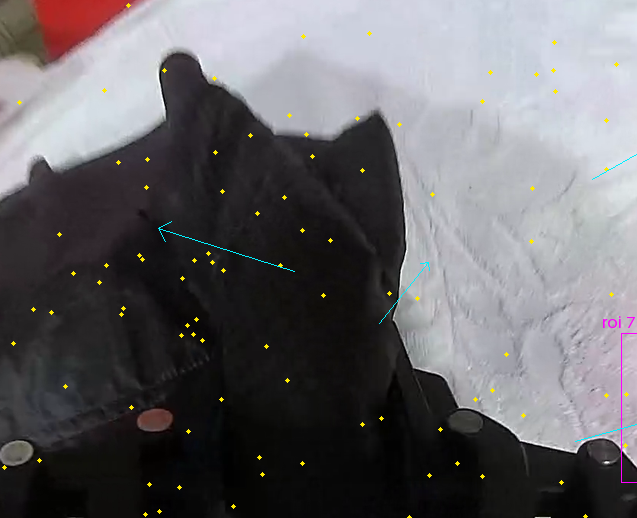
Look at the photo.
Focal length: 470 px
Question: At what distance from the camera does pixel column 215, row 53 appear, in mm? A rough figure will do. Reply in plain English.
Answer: I'd estimate 351 millimetres.

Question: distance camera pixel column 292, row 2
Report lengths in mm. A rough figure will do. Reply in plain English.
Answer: About 360 millimetres from the camera.

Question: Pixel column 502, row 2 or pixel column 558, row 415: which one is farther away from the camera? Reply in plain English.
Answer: Pixel column 502, row 2, it's more distant.

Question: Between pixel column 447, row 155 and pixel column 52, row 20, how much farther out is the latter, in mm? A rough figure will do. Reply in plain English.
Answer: Pixel column 52, row 20 sits 360 millimetres further back.

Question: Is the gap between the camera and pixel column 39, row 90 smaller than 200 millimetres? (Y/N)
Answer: N

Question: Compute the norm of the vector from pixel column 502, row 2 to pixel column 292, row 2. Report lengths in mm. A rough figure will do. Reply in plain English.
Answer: roughly 185 millimetres

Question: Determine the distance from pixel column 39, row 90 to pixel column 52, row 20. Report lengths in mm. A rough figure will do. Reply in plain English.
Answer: Just about 207 millimetres.

